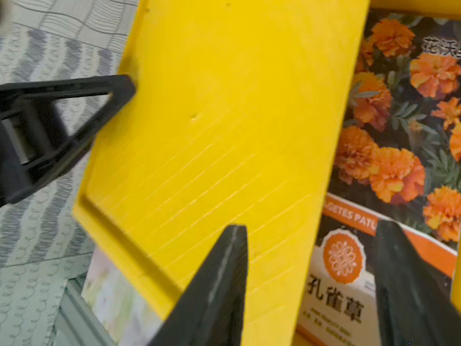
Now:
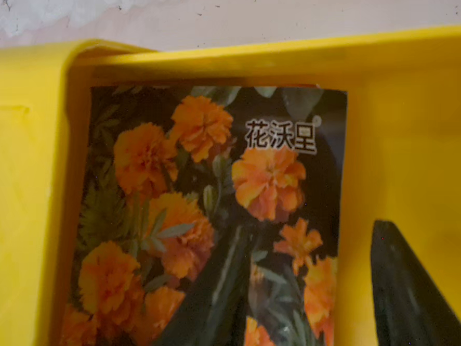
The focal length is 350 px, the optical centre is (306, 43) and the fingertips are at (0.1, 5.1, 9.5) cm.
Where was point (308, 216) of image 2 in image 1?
[459, 96]
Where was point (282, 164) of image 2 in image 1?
[445, 65]
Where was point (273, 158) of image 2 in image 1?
[439, 60]
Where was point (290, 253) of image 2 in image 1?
[442, 117]
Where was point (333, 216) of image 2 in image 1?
out of view
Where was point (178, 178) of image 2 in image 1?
[372, 64]
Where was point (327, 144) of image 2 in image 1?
out of view
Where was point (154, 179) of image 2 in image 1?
[358, 62]
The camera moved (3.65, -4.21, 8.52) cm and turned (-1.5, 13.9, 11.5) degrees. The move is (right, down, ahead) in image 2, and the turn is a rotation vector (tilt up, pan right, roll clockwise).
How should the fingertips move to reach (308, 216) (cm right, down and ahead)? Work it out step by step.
In image 1: (459, 96)
Lens distortion: small
Without the rotation = (459, 96) rotated by (1.5, -13.9, -11.5) degrees = (372, 62)
Parallax in y = 62 - 216 = -154 px
Pixels from centre = 62 - 43 = 19 px
Depth = (focal length * move down - pixels from centre * move ahead) / parallax = (350 * (-4.21) - 19 * 8.52) / (-154) = (-1473.5 - 161.88) / (-154) = -1635.38 / (-154) = 10.6 cm
Right of the camera ≈ 0.1 cm
Down from the camera ≈ 4.9 cm
Offset = (right, down, depth) - fingertips = (0.1, 4.9, 10.6) - (0.1, 5.1, 9.5) = (0.0, -0.2, 1.1) cm
Between the fingers? maybe
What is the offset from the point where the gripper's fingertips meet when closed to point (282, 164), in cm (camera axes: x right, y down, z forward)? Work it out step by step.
In image 1: (445, 65)
Lens distortion: small
Without the rotation = (445, 65) rotated by (1.5, -13.9, -11.5) degrees = (355, 37)
Parallax in y = 37 - 164 = -127 px
Pixels from centre = 37 - 43 = -6 px
Depth = (focal length * move down - pixels from centre * move ahead) / parallax = (350 * (-4.21) - (-6) * 8.52) / (-127) = (-1473.5 - (-51.12)) / (-127) = -1422.38 / (-127) = 11.2 cm
Right of the camera ≈ -0.8 cm
Down from the camera ≈ 3.6 cm
Offset = (right, down, depth) - fingertips = (-0.8, 3.6, 11.2) - (0.1, 5.1, 9.5) = (-0.9, -1.5, 1.7) cm
Between the fingers? no
